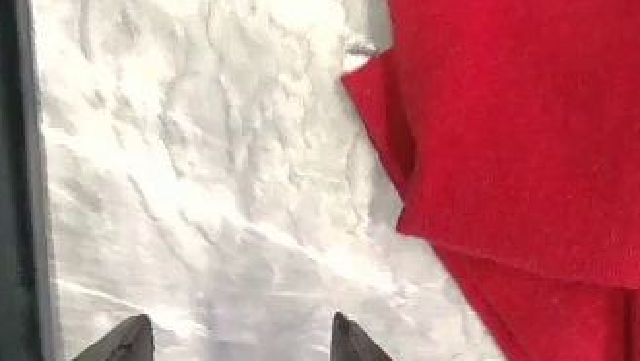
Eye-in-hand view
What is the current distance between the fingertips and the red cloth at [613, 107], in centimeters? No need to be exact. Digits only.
9
